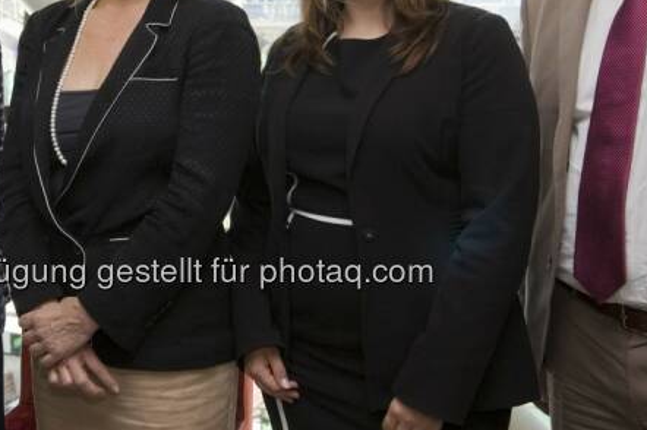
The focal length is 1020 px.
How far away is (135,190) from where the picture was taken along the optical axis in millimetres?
1888

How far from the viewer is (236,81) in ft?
6.30

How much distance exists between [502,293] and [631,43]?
525 millimetres

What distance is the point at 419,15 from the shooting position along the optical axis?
71.3 inches

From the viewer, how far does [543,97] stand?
6.69ft

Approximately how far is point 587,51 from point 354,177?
54cm

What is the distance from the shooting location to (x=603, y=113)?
6.26 feet

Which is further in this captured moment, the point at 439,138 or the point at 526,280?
the point at 526,280

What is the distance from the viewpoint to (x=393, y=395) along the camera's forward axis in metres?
1.80

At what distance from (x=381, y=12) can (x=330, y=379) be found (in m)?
0.68

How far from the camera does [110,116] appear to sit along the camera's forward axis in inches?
73.3

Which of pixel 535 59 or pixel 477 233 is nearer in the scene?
pixel 477 233

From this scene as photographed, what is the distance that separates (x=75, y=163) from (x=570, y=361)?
1010mm

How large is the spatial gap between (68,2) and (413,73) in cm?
77

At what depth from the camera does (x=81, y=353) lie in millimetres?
1914

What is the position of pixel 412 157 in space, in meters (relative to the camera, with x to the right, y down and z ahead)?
(0.15, -0.10, 1.76)

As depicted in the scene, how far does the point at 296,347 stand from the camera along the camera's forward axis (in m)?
1.94

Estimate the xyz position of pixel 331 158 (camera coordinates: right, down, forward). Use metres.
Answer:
(0.01, -0.10, 1.82)

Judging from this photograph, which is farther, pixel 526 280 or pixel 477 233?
pixel 526 280

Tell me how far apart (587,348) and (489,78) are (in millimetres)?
569

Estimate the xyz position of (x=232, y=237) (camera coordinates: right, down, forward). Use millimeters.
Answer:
(-184, 45, 2039)
